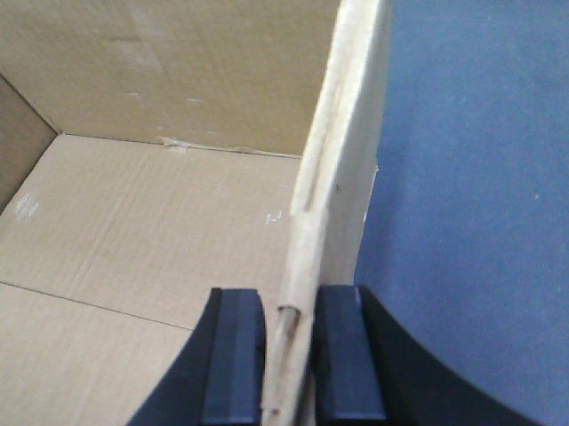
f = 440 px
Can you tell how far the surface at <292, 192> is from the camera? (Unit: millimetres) It's about 337 mm away.
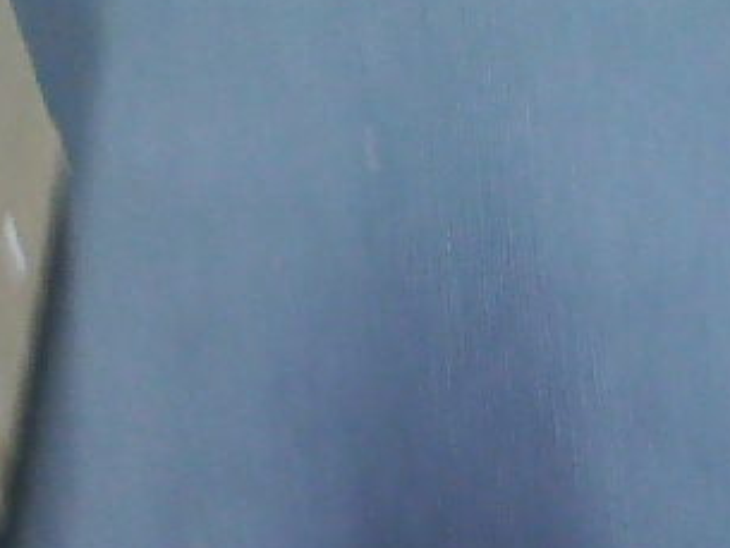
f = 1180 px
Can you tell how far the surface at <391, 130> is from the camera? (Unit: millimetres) It's about 448 mm away.
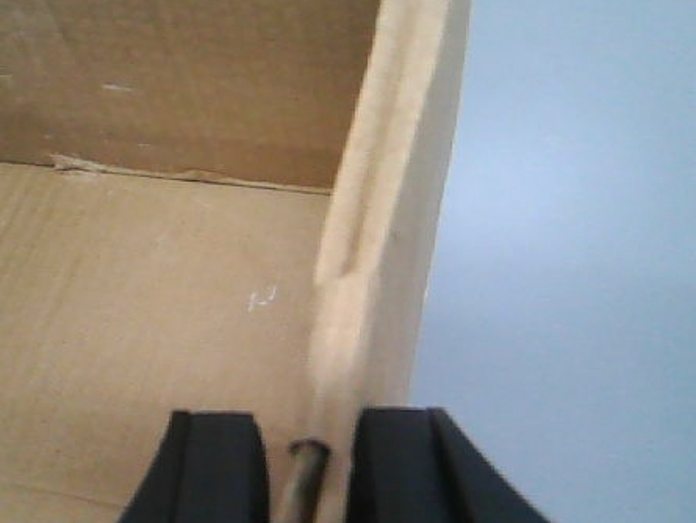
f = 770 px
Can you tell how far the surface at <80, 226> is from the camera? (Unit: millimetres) It's about 353 mm away.
